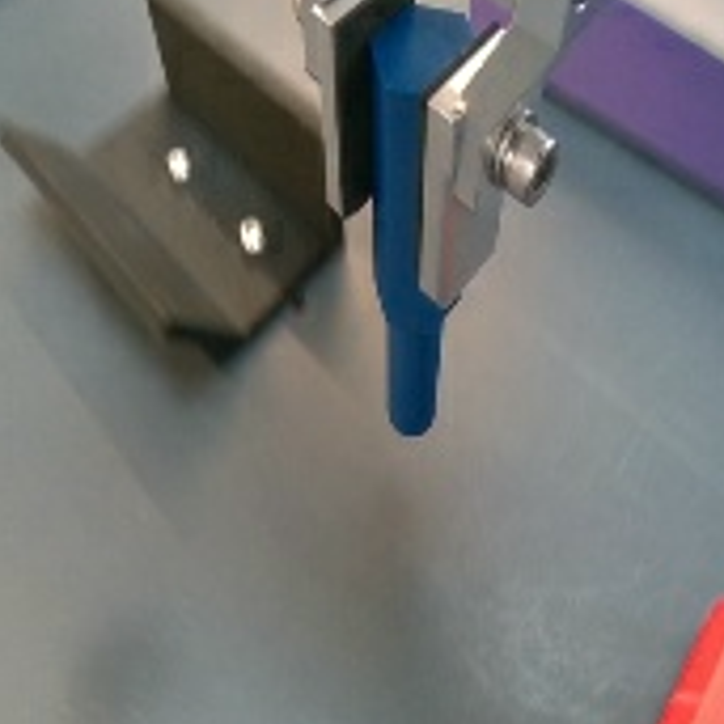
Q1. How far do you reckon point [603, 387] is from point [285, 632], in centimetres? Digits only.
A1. 13.4

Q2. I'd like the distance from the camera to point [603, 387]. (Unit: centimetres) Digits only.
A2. 24.7

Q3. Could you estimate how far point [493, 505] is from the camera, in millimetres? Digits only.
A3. 229

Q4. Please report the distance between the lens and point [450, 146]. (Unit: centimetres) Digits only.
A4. 11.6

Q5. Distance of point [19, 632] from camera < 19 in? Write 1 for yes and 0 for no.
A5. 1

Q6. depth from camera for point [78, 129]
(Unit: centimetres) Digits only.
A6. 32.9

